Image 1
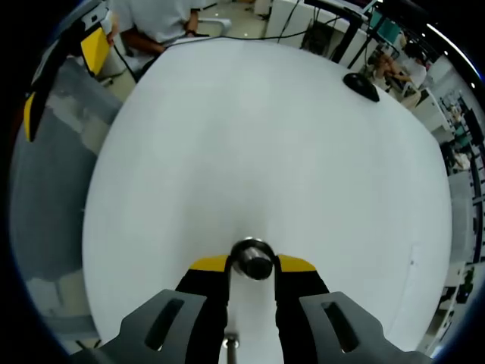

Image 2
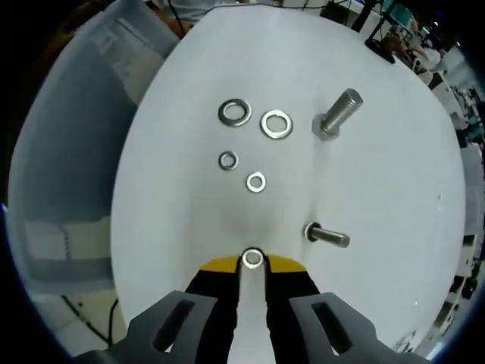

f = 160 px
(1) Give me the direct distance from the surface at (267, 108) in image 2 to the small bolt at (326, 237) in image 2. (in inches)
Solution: 5.5 in
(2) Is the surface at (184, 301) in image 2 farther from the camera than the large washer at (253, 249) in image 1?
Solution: no
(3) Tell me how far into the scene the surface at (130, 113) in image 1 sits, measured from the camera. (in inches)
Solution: 7.2 in
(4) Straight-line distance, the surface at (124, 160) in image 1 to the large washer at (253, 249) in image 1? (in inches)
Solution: 7.6 in
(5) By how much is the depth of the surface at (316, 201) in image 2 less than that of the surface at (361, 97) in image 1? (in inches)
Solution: 4.1 in
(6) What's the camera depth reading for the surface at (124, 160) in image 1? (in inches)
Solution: 6.5 in
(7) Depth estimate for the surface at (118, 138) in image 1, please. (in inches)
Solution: 6.7 in
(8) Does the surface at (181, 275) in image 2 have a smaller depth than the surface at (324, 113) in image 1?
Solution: yes
